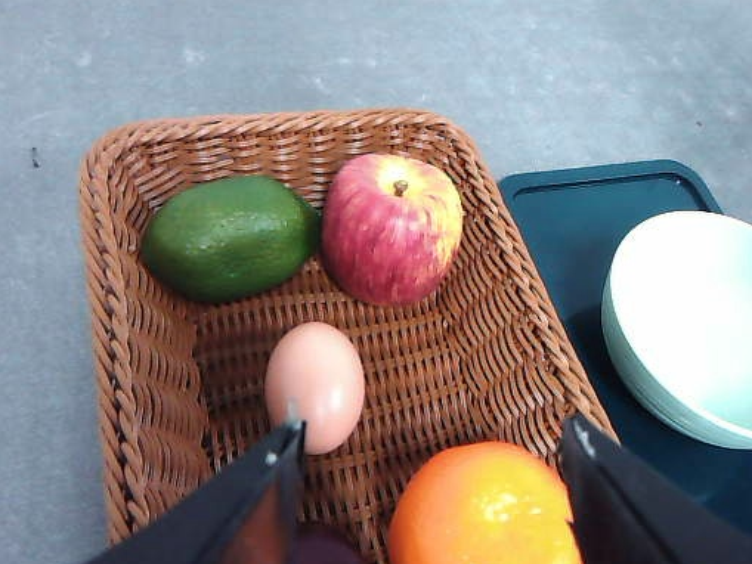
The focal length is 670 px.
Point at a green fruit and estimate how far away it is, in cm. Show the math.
Pixel: (231, 236)
Edge pixels: (146, 265), (314, 209)
Apparent size = √((314 - 146)² + (265 - 209)²) = 177 px
Real size ≈ 8.2 cm
Depth = focal length × real size / apparent size = 670 × 8.2 / 177 = 31.0 cm
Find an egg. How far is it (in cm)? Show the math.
Pixel: (315, 372)
Edge pixels: (314, 322), (314, 454)
Apparent size = 454 - 322 = 132 px
Real size ≈ 5.8 cm
Depth = focal length × real size / apparent size = 670 × 5.8 / 132 = 29.4 cm
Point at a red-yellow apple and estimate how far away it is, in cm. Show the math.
Pixel: (390, 232)
Edge pixels: (387, 302), (397, 157)
Apparent size = √((397 - 387)² + (302 - 157)²) = 145 px
Real size ≈ 7.4 cm
Depth = focal length × real size / apparent size = 670 × 7.4 / 145 = 34.2 cm
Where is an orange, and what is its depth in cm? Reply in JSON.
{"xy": [483, 549], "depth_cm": 24.6}
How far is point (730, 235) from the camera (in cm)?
39.9
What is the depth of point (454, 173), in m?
0.375
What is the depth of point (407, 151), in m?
0.382
